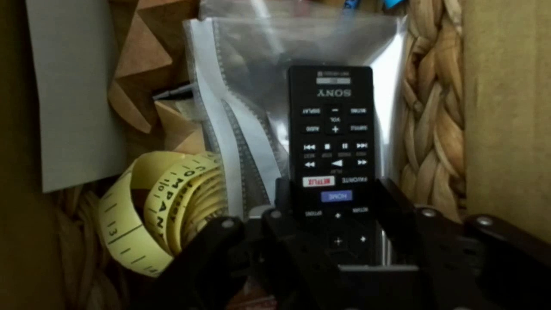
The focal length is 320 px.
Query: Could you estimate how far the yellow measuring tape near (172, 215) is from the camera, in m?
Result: 0.134 metres.
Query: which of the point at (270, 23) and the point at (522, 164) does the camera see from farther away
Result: The point at (270, 23).
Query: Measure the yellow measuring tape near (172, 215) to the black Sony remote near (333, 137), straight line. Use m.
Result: 0.079 metres.
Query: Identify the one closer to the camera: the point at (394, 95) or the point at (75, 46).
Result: The point at (75, 46).
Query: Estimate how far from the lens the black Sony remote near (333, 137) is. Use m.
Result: 0.146 metres.
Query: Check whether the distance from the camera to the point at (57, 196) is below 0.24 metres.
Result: Yep.
